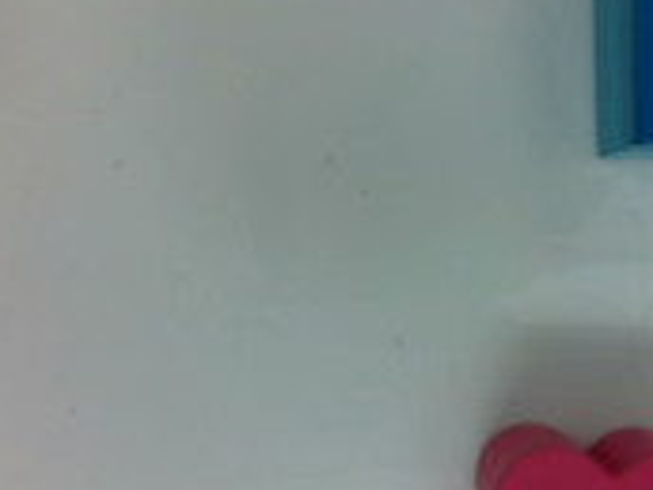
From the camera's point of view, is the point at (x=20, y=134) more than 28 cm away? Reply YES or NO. NO
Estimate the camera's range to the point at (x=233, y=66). 21.7 cm
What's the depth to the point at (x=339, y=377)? 21.6 cm
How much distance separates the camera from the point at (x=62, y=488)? 21.6 cm
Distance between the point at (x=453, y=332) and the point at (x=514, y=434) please 2.2 cm
